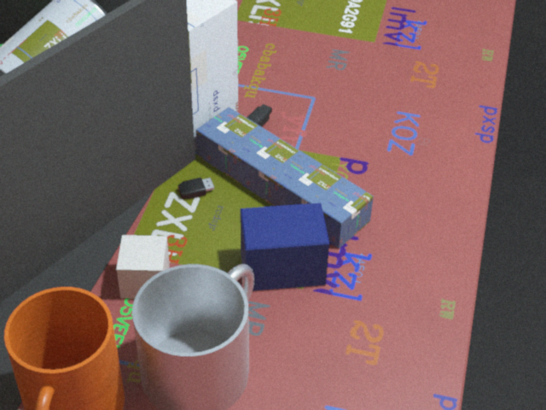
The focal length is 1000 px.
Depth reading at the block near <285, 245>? 874 mm
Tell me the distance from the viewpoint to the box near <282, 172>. 969 mm
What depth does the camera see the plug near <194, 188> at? 991 mm
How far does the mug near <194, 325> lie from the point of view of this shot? 874 mm
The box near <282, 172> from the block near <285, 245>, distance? 116 mm
